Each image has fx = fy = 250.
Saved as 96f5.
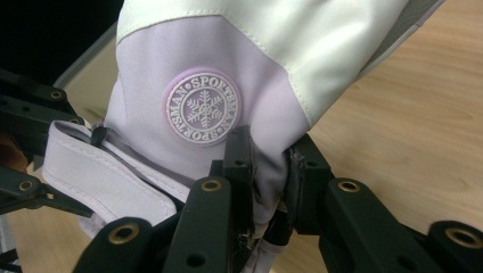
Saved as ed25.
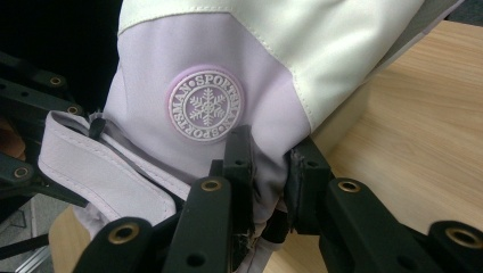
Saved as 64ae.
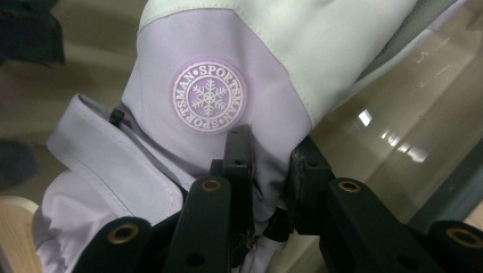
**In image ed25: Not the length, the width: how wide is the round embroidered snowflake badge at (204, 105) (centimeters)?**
2.6

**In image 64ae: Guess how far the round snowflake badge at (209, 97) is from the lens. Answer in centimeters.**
8.2

